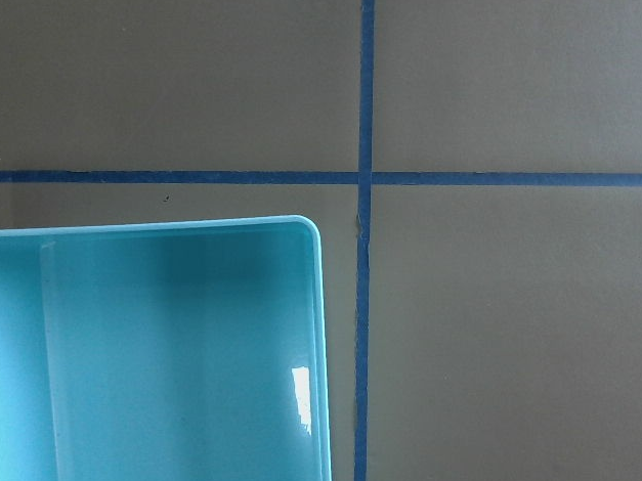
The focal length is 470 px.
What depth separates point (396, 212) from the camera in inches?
15.16

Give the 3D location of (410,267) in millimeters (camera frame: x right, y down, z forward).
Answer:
(73, 22, 387)

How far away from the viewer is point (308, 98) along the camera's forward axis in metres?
0.382

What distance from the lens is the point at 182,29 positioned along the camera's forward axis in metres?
0.381

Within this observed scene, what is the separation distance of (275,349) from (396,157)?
0.186 m

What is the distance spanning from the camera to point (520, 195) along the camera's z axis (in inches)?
15.04

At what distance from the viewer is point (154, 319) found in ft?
1.281

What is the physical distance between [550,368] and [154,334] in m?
0.328

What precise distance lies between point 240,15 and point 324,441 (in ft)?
1.162

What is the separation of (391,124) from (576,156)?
151 millimetres

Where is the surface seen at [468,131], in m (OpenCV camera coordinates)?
(0.118, -0.088, 0.380)

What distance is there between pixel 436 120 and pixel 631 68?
16.0 centimetres

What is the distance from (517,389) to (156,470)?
0.309m

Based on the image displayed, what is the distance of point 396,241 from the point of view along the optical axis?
38.6 centimetres

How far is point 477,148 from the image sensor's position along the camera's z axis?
381 millimetres

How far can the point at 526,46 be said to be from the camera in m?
0.376

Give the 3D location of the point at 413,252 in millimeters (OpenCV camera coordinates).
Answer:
(75, 10, 387)

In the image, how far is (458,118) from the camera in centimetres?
38.0
